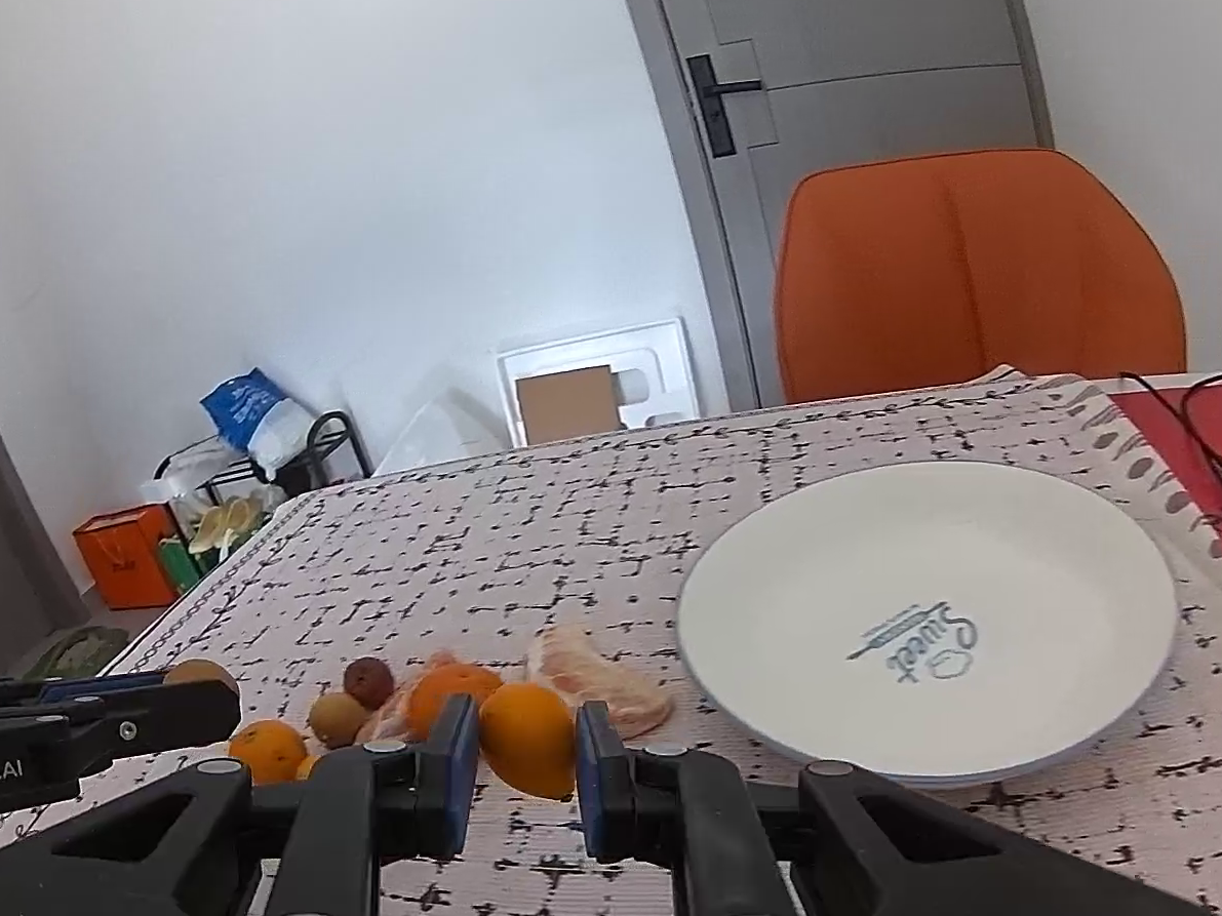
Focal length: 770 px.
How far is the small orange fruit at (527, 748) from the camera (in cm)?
14.0
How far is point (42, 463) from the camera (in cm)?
246.8
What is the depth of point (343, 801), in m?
0.080
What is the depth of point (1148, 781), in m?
0.189
